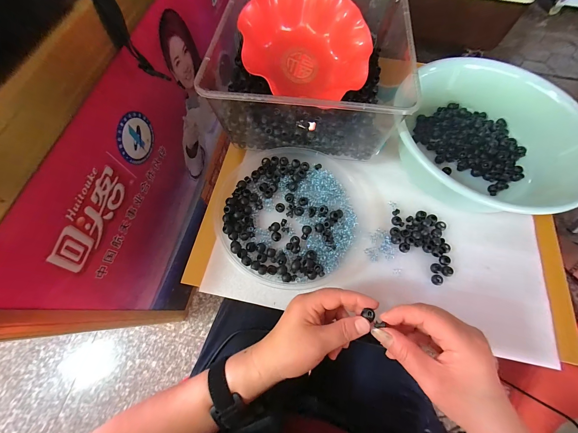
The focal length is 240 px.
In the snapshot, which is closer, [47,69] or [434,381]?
[434,381]

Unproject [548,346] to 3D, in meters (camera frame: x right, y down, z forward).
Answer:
(0.362, 0.182, 0.341)

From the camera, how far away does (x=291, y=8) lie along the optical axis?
449 mm

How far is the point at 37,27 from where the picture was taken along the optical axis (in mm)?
257

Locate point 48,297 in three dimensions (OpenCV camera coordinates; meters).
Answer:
(-0.334, 0.113, 0.339)

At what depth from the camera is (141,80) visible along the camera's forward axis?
0.411 metres

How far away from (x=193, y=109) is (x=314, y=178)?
38.3 centimetres

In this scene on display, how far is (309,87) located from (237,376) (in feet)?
1.597

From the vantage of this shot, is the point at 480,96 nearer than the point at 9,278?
No

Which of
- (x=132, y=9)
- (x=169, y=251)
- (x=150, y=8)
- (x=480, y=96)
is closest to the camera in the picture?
(x=132, y=9)

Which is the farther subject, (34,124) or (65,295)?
(65,295)

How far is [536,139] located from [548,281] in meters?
0.248

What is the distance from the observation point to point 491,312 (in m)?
0.354

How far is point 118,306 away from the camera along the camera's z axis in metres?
0.487

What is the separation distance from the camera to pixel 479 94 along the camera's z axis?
1.552ft

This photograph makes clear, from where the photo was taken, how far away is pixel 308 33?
18.72 inches

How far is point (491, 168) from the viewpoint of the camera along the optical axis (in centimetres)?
43.9

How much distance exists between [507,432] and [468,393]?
39 mm

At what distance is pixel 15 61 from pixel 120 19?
15.4 centimetres

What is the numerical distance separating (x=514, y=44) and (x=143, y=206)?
2.144 m

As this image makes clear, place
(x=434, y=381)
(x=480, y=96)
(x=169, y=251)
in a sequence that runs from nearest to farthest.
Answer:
1. (x=434, y=381)
2. (x=480, y=96)
3. (x=169, y=251)

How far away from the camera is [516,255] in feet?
1.268

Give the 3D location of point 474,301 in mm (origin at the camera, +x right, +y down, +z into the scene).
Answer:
(273, 126, 360)
